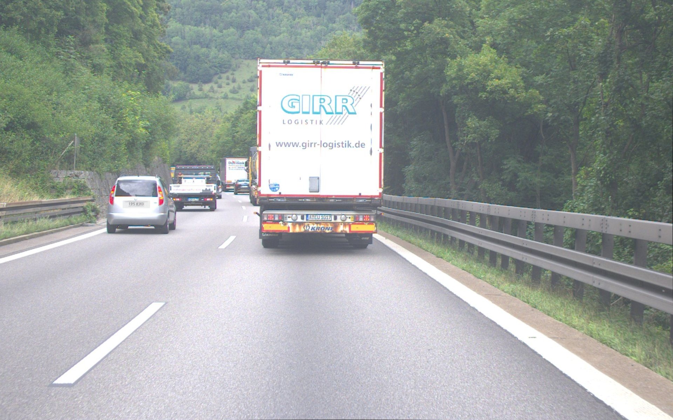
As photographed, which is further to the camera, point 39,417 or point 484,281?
point 484,281

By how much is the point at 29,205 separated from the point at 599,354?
22.6m

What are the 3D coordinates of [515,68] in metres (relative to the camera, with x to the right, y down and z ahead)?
(6.52, -4.92, 43.32)

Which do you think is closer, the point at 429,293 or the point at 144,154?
the point at 429,293

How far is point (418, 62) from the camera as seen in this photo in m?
54.7

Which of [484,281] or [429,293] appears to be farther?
[484,281]

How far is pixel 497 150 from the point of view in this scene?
49.2m

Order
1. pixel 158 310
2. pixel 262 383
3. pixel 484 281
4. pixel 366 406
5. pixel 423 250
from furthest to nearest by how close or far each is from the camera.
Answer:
1. pixel 423 250
2. pixel 484 281
3. pixel 158 310
4. pixel 262 383
5. pixel 366 406

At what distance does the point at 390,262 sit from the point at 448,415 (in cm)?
1464

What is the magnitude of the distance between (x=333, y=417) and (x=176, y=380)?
1824 millimetres

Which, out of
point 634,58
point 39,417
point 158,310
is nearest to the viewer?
point 39,417

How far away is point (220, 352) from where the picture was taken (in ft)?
34.3

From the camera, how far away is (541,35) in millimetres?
38652

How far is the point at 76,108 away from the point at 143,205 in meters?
13.5

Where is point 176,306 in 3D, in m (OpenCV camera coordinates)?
(-1.86, 1.18, 14.19)

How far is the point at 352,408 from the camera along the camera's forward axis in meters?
7.93

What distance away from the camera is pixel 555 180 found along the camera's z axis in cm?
4333

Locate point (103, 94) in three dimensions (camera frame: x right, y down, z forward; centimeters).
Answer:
(-942, -450, 4897)

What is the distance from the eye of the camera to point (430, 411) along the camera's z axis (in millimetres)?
7854

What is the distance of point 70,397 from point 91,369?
1140 mm

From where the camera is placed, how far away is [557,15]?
39.1 meters

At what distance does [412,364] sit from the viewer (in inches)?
388

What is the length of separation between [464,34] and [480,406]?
129 ft
